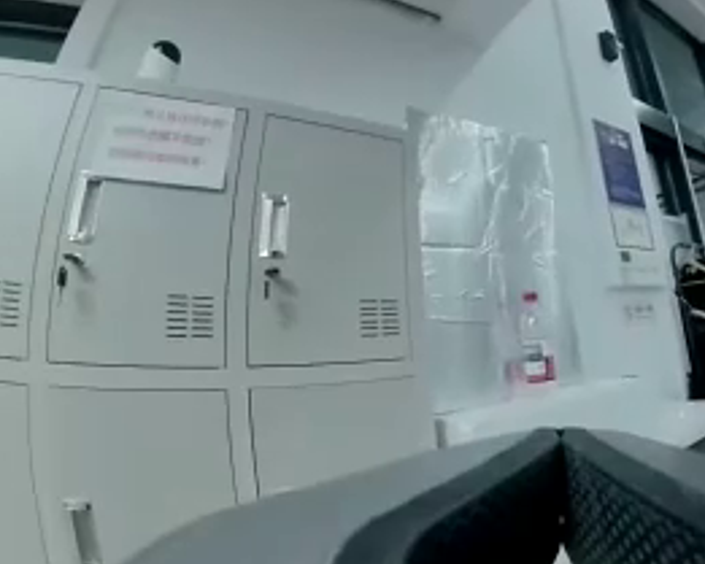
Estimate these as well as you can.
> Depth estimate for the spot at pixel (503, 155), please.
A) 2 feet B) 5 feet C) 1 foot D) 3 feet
D
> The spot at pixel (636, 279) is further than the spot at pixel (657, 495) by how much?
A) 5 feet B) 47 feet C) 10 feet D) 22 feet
A
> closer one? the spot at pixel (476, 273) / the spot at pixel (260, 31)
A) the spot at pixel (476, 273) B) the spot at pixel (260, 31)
A
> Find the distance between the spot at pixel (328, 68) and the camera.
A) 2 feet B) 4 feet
B
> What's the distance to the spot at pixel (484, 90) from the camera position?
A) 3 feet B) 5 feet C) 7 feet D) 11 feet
B
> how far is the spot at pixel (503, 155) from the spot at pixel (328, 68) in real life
2 feet
